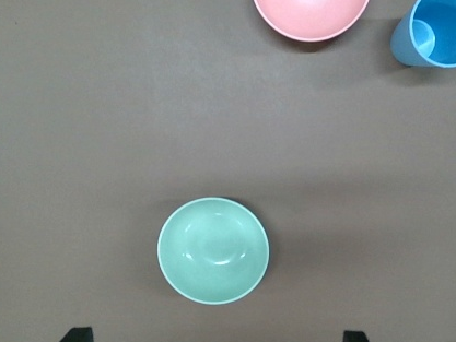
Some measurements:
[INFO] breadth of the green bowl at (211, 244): 13.8 cm
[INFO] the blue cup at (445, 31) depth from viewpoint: 48.9 cm
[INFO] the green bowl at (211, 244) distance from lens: 55.7 cm
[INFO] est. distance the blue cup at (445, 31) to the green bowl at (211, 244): 38.5 cm
